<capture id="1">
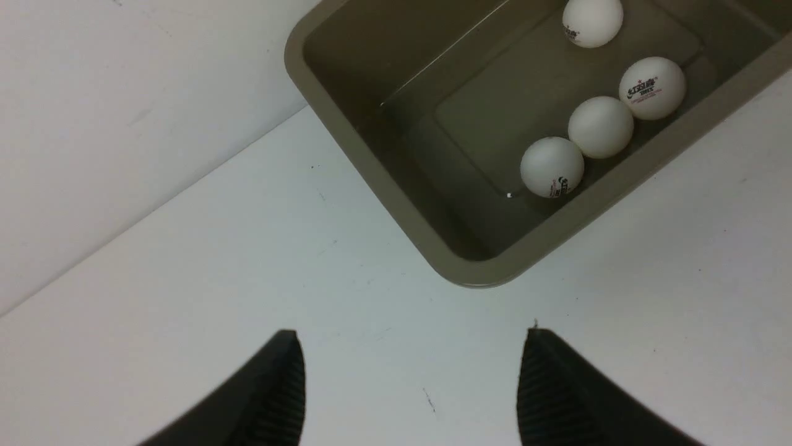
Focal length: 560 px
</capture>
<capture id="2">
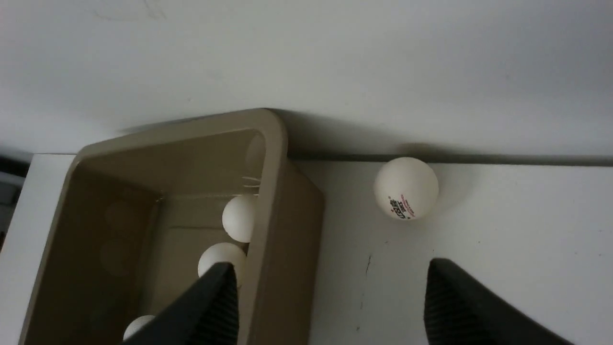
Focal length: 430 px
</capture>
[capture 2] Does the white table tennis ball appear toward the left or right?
Right
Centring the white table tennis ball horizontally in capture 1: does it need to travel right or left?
Left
